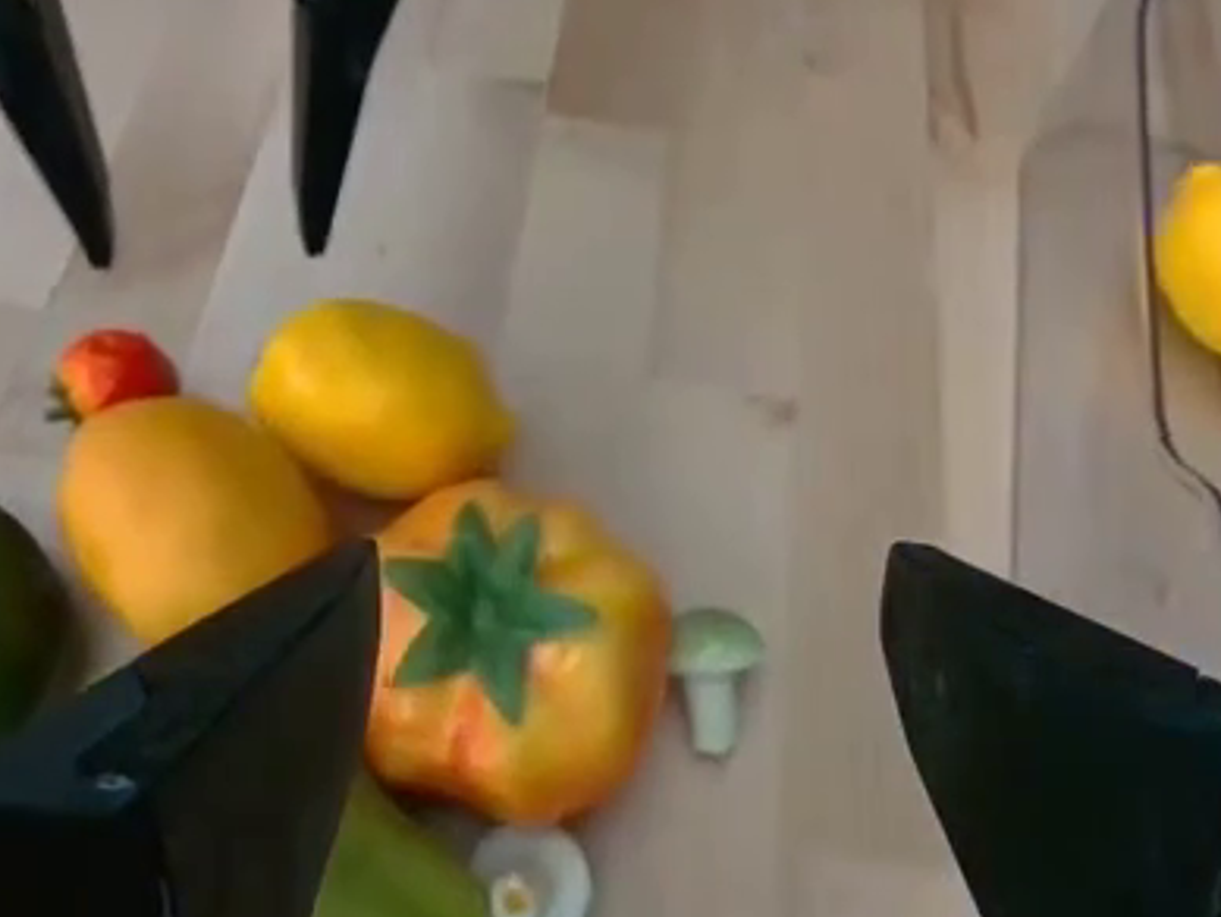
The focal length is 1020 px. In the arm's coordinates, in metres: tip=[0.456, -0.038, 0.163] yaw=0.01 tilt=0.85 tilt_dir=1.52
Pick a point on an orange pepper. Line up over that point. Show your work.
Orange pepper: at (510, 642)
Spot straight below the gripper: (565, 770)
Offset right in the image: about -0.013 m
Offset up in the image: about 0.024 m
Image right, in the arm's axes = (cos(yaw), sin(yaw)) = (cos(0.01), sin(0.01)) = (1.000, 0.010)
Image up, in the arm's axes = (-sin(yaw), cos(yaw)) = (-0.010, 1.000)
Move = offset right * image right + offset up * image up = -0.013 * (1.000, 0.010) + 0.024 * (-0.010, 1.000) = (-0.013, 0.024) m
Goal = tip + move = (0.456, -0.038) + (-0.013, 0.024) = (0.443, -0.014) m
Distance to move = sqrt((-0.013)^2 + 0.024^2) = 0.027 m
Lined up to begin with (within 0.02 m)? 0.027 >= 0.02, so no
